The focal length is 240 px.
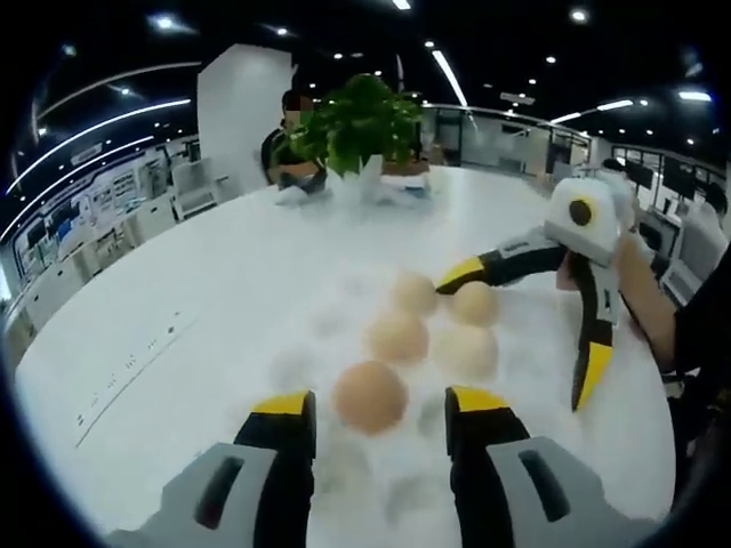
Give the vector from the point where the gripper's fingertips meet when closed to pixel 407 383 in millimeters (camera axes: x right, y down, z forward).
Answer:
(23, 15, 17)

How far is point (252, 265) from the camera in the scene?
344mm

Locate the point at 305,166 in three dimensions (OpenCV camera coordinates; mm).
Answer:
(-220, -356, 688)

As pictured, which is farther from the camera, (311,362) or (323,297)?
(323,297)

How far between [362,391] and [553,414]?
0.126 meters

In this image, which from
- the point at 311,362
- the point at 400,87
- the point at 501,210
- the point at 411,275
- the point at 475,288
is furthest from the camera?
the point at 400,87

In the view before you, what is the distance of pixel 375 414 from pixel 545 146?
6.255 m

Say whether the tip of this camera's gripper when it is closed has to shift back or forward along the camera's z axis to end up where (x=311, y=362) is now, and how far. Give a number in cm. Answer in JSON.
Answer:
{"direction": "forward", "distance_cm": 3.3}

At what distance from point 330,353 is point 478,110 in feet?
19.360

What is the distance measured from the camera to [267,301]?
26.7 centimetres

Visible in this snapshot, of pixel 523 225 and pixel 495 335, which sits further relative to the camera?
pixel 523 225

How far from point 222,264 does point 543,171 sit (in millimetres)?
6192

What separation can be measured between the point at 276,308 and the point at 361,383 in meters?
0.168

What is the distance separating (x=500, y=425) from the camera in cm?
6.7

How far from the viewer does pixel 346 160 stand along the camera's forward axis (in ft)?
1.573

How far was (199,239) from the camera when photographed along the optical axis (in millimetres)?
469

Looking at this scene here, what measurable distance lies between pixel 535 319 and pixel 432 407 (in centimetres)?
13.0

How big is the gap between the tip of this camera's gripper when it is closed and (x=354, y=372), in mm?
12

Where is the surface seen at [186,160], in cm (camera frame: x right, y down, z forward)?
(-363.2, -227.7, 319.4)

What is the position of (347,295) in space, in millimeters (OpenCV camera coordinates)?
(-25, 16, 224)

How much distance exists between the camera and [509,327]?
0.176 meters

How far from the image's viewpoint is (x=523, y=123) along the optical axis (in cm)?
384.7

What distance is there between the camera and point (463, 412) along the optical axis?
0.080 metres

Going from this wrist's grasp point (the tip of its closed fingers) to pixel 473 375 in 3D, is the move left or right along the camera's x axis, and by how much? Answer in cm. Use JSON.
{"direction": "right", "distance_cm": 6.6}

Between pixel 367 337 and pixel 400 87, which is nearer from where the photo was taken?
pixel 367 337

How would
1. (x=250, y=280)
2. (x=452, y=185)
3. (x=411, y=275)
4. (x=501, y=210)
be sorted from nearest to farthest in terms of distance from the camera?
(x=411, y=275)
(x=250, y=280)
(x=501, y=210)
(x=452, y=185)

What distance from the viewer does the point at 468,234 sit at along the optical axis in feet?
1.408
